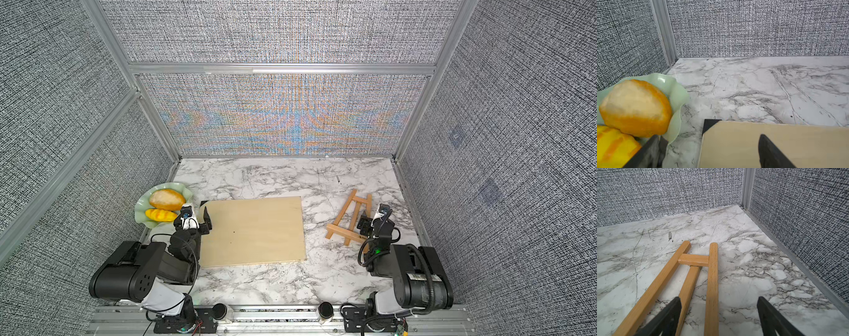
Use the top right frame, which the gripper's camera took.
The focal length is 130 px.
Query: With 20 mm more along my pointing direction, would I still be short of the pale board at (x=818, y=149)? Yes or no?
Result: Yes
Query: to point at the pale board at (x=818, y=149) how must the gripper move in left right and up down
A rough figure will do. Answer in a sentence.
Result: The planar move that aligns the end effector with the pale board at (x=818, y=149) is 168 mm right and 102 mm down.
